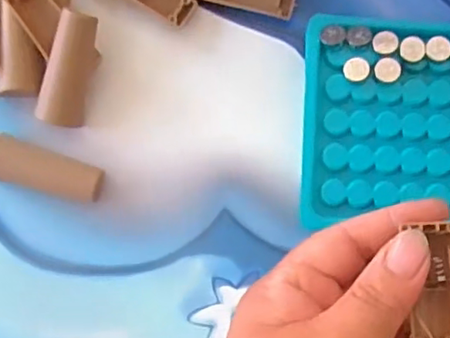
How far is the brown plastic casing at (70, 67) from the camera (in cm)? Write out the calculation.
Edge pixels: (81, 13), (57, 126)
True size ≈ 5.1 cm
Size in pixels = √((81 − 57)² + (126 − 13)²) = 116 px
Focal length ≈ 600 px
Depth = focal length × true size ÷ size in pixels = 600 × 5.1 ÷ 116 = 26.4 cm
